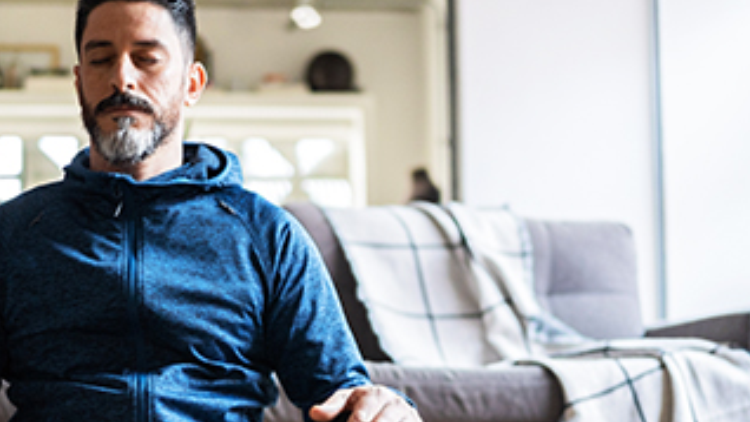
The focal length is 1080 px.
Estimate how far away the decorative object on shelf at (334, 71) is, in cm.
802.3
